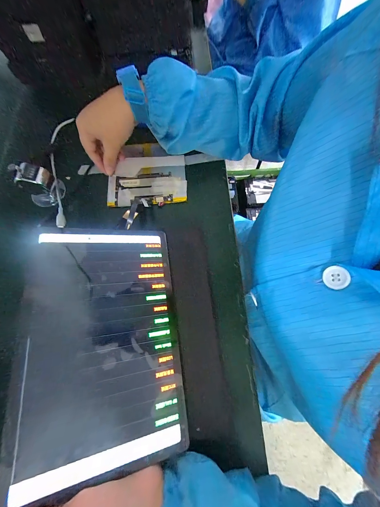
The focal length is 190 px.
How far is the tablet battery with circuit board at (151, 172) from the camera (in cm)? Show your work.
Edge pixels: (108, 180), (186, 180)
Actual size ~ 13.2 cm
Size in pixels = 186 - 108 = 78 px
Distance from the camera = focal length * actual size / size in pixels = 190 * 13.2 / 78 = 32.2 cm
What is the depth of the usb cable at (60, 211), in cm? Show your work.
Edge pixels: (66, 120), (57, 227)
Actual size ~ 18.1 cm
Size in pixels = sqrt((66 - 57)**2 + (227 - 120)**2) = 107 px
Distance from the camera = focal length * actual size / size in pixels = 190 * 18.1 / 107 = 32.1 cm
